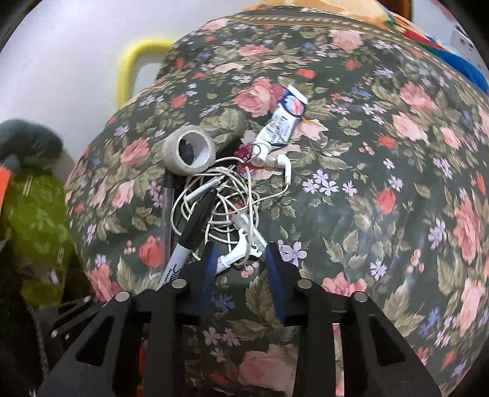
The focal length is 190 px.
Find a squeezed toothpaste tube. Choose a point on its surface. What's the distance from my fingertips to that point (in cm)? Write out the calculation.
Where the fingertips would meet: at (240, 254), depth ≈ 12.9 cm
Squeezed toothpaste tube: at (275, 134), depth ≈ 16.1 cm
Ahead = object depth − fingertip depth = 16.1 − 12.9 = 3.2 cm
Right of the fingertips ≈ 3.3 cm
Down from the fingertips ≈ -9.8 cm
Straight-line distance = √(ahead² + right² + down²) = √(3.2² + 3.3² + (-9.8)²) = 10.8 cm
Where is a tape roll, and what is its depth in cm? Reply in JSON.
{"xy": [202, 145], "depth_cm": 14.1}
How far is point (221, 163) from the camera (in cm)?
16.1
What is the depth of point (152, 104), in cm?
22.1
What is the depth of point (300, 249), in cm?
12.7
